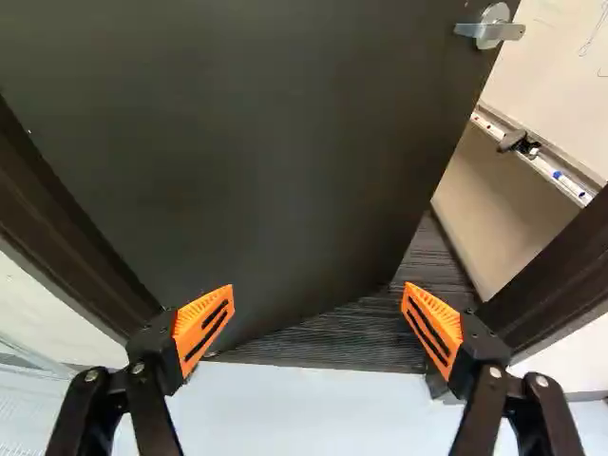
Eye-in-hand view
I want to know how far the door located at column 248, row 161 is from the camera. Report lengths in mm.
Roughly 449 mm

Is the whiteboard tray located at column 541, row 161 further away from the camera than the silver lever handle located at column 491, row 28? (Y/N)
Y

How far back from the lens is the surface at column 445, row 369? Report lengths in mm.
Roughly 123 mm

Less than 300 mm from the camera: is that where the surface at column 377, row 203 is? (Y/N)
N

